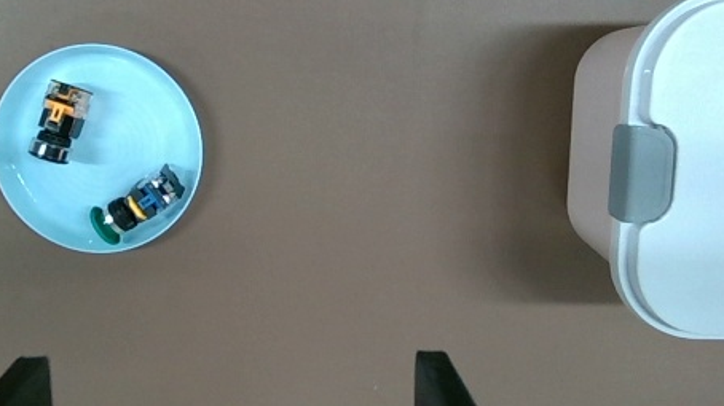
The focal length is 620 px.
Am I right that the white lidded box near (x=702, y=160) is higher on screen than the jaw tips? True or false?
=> true
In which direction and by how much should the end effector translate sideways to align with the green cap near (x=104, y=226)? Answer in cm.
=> 13.9 cm left
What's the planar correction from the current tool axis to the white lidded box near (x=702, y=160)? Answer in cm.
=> 28.6 cm right / 2.5 cm up
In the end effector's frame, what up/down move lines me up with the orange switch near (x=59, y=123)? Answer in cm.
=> 4.0 cm up
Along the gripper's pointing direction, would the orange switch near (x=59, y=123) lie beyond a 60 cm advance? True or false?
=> false
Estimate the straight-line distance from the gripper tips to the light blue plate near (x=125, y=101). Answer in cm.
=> 41.2 cm
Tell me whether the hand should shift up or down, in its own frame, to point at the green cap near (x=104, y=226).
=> down
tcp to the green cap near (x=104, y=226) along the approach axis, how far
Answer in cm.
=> 36.9 cm
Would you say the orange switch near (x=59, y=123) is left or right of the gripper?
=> left
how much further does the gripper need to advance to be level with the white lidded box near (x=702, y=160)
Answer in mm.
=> 236 mm
